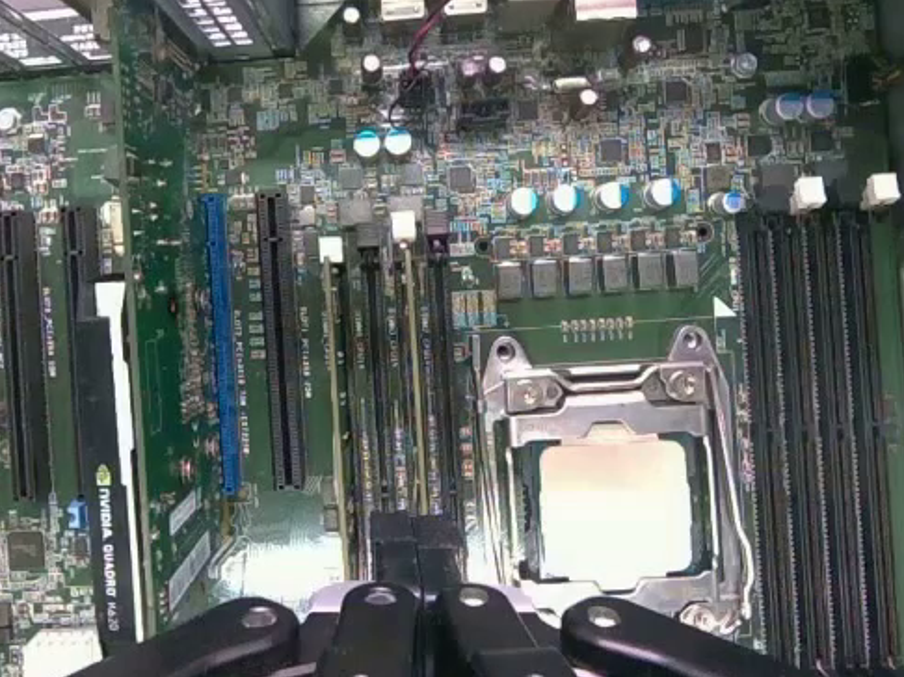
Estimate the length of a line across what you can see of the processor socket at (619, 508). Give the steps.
True size ≈ 4.4 cm
Endpoints: (540, 508), (691, 508)
Size in pixels = 691 - 540 = 151 px
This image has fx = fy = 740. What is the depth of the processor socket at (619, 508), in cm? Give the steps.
Depth = focal length · true size / size in pixels = 740 · 4.4 / 151 = 21.6 cm
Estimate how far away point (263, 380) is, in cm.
22.9
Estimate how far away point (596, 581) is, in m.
0.216
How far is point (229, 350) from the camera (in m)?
0.225
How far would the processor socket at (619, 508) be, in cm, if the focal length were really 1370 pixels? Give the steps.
Depth = focal length · true size / size in pixels = 1370 · 4.4 / 151 = 39.9 cm
